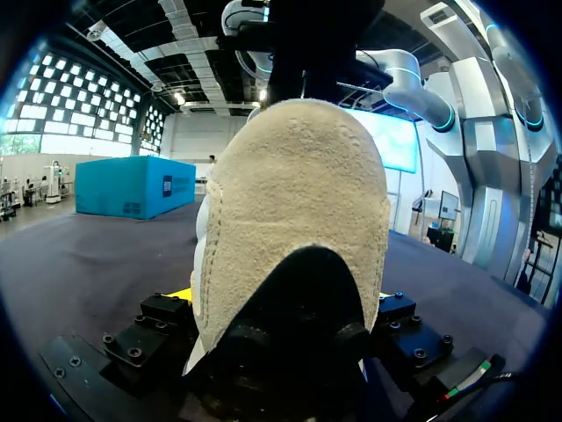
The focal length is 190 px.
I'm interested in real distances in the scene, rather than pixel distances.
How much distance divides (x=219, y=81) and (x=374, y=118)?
479.9 cm

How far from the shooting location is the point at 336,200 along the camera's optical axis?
5.3 cm

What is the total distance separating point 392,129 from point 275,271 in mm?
2255

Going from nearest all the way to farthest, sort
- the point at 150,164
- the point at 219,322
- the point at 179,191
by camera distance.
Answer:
the point at 219,322 → the point at 150,164 → the point at 179,191

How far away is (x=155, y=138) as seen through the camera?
5224mm

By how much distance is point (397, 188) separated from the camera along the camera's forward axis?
2.789 meters

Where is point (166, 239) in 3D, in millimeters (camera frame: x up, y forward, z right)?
(-37, 244, -172)

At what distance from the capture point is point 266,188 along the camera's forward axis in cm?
5.3

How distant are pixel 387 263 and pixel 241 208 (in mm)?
262

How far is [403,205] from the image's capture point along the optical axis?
2818 millimetres

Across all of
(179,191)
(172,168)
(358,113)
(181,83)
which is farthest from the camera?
(181,83)

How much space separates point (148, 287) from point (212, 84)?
5.877m

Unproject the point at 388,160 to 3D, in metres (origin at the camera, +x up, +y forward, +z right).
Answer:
(0.600, 1.718, 1.194)

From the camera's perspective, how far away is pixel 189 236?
0.910 feet

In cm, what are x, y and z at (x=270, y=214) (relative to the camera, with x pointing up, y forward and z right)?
(0.0, 5.3, -0.3)

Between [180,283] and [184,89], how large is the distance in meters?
6.749

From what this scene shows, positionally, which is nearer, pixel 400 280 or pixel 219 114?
pixel 400 280

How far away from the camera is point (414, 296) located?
0.473 feet

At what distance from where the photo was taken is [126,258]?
0.524 feet

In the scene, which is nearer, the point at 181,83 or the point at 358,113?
the point at 358,113

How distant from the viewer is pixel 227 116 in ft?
18.345

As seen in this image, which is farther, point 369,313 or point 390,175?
point 390,175

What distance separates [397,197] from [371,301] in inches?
133.84
